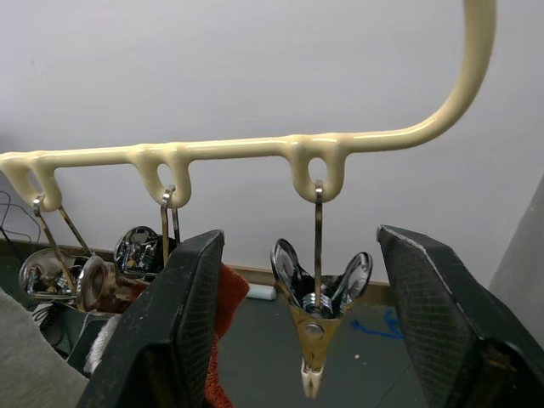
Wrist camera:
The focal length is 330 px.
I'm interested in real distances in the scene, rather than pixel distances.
(1) what is distance between point column 257, row 143 and point column 190, row 241
A rough figure will do. Don't use digits.
Solution: Four centimetres
(2) what is distance between point column 348, row 42 and point column 205, row 74
A rough figure will do. Don't use digits.
Solution: Thirty-two centimetres
(3) what is distance between point column 55, row 197 and point column 460, row 322
A rough figure will do. Don't use digits.
Solution: Sixteen centimetres
(4) At what distance from the camera does point column 190, row 241 appear? A rough figure will do. Don't use digits.
Solution: Nine centimetres
(5) Depth estimate for point column 460, row 322, please. A rough figure will do. Don't use digits.
Solution: Six centimetres
(6) Depth estimate for point column 55, row 197, please. A rough figure will do. Don't use digits.
Solution: Fifteen centimetres
(7) What depth would a depth sensor at the camera report for point column 454, row 282? A rough figure will do. Don't use digits.
Solution: Seven centimetres
(8) Depth reading at point column 348, row 42? A rough figure will do. Don't use digits.
Solution: Sixty-six centimetres
